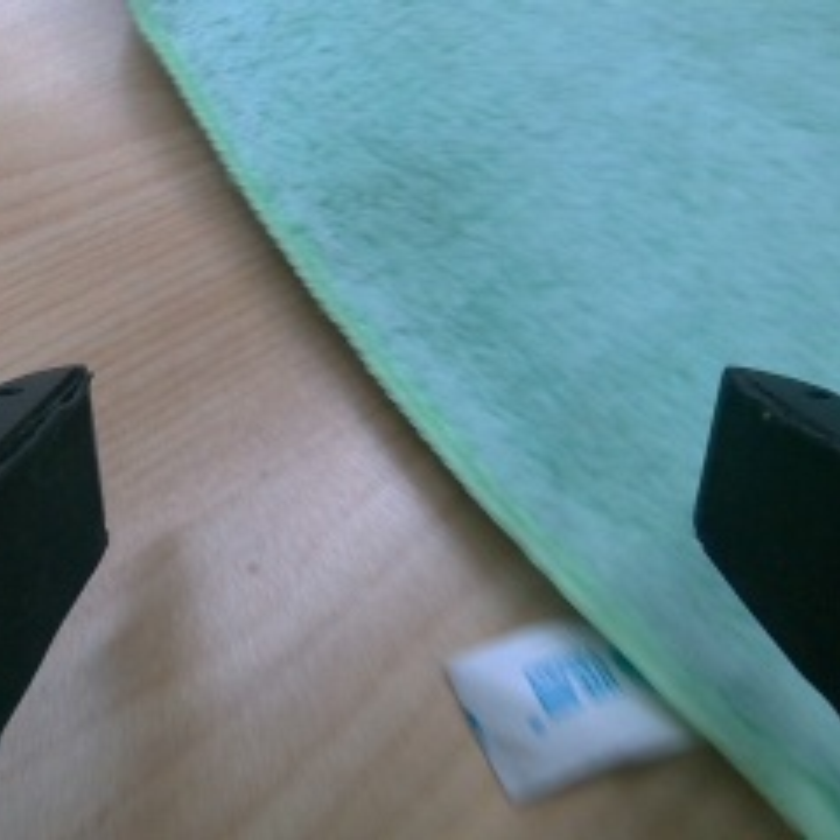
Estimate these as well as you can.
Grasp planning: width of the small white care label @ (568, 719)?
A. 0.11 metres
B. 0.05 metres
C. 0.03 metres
C.
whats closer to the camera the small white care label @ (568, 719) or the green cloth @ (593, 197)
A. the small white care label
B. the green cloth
A.
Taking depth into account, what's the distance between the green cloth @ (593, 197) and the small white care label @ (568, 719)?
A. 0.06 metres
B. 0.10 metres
B.
